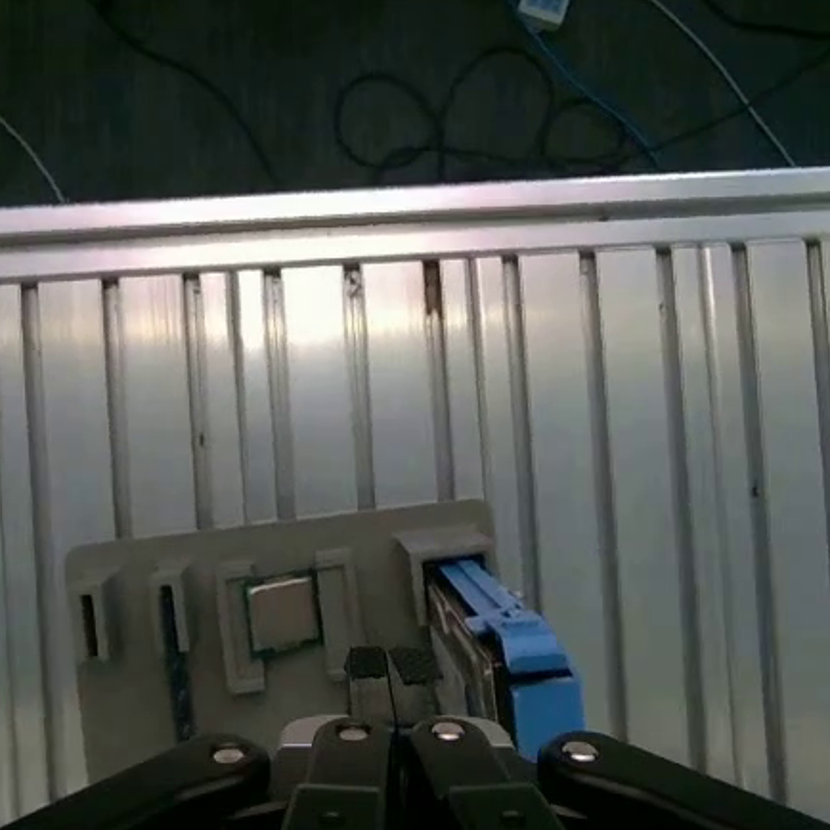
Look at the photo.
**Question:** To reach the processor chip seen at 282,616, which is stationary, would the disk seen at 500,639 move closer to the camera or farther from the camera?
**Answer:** farther

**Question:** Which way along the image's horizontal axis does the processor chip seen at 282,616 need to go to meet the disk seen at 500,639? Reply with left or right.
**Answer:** right

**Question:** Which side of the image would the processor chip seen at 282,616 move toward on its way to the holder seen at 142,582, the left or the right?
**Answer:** left

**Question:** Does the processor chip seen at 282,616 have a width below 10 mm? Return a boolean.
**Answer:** false

